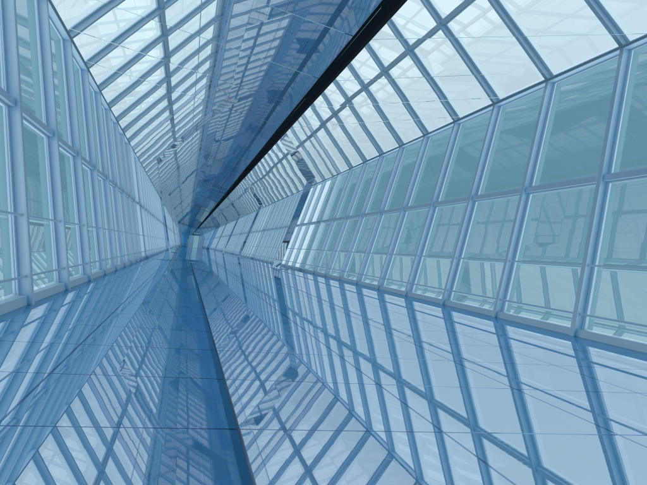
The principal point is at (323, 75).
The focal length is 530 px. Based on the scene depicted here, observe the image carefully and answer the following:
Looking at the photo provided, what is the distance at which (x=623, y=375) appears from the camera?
4.61 m

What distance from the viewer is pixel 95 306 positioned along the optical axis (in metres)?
6.19

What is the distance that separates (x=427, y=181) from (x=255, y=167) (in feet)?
63.3

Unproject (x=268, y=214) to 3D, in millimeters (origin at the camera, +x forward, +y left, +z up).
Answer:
(43441, 4438, -11254)

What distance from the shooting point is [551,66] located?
972cm

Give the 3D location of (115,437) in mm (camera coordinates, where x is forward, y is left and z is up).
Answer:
(2201, 857, -1491)

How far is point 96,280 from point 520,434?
350 inches

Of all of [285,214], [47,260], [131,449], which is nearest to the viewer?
[131,449]

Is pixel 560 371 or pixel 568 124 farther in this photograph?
pixel 568 124

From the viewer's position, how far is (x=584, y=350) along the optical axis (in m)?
5.94

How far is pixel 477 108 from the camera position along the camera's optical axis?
13.0m

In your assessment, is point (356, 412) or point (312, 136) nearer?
point (356, 412)

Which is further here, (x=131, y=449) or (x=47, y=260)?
(x=47, y=260)

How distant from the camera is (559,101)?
45875 millimetres

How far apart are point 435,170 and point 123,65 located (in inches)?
1132

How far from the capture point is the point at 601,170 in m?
8.14

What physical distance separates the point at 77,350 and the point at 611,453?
3343 millimetres

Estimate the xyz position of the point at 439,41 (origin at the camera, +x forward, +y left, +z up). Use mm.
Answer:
(7582, -1643, 481)

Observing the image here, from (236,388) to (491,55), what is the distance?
22.0 ft

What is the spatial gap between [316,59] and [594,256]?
4.95 m

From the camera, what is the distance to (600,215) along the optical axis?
7920mm

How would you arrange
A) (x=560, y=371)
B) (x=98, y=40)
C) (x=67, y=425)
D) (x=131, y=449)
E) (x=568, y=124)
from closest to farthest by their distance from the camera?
(x=131, y=449) < (x=67, y=425) < (x=560, y=371) < (x=98, y=40) < (x=568, y=124)

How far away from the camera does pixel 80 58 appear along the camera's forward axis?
38.6ft
